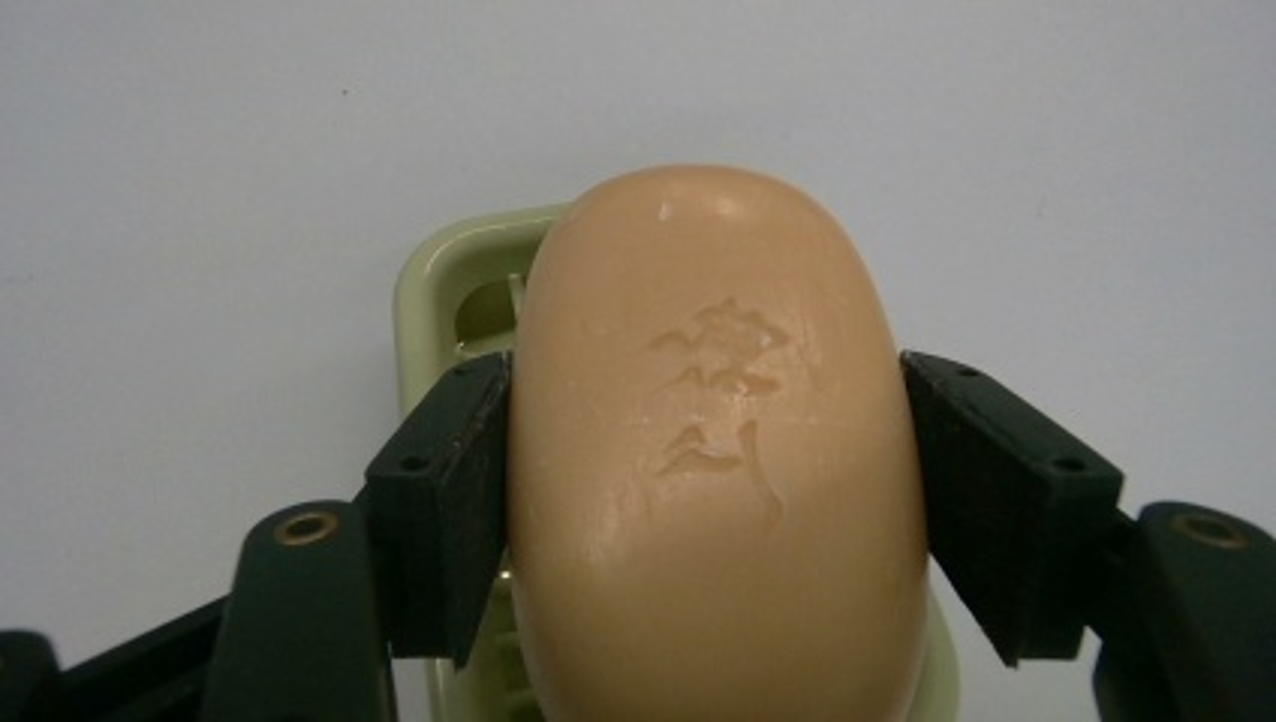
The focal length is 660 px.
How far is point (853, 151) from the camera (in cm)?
19.8
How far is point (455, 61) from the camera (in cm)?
20.8
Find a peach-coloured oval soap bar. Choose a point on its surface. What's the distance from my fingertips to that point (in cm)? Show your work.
Where the fingertips would meet: at (693, 404), depth ~ 11.4 cm
Peach-coloured oval soap bar: at (720, 527), depth ~ 7.1 cm
Ahead = object depth - fingertip depth = 7.1 - 11.4 = -4.3 cm
Right of the fingertips ~ -0.1 cm
Down from the fingertips ~ 1.1 cm
Distance = sqrt(ahead**2 + right**2 + down**2) = sqrt((-4.3)**2 + (-0.1)**2 + 1.1**2) = 4.4 cm
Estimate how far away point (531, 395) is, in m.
0.08
